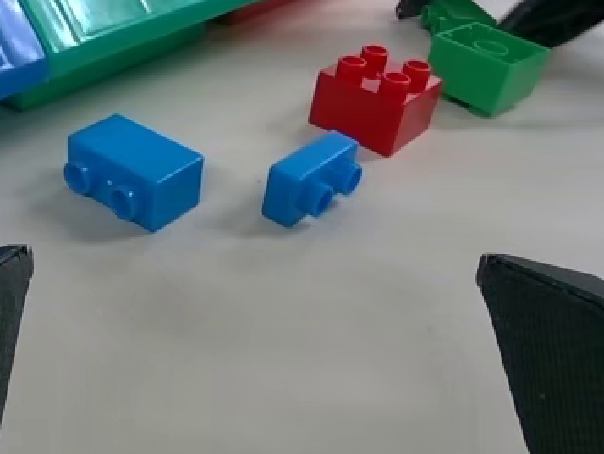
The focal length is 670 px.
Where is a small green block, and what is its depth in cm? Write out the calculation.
Position in the image: (445, 12)
Edge pixels: (422, 16), (483, 8)
Span in the image = √((483 − 422)² + (16 − 8)²) = 62 px
Physical span ≈ 2.9 cm
Depth = focal length × physical span ÷ span in the image = 670 × 2.9 ÷ 62 = 31.3 cm
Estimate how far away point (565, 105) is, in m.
0.274
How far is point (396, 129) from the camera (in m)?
0.223
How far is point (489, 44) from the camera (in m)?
0.264
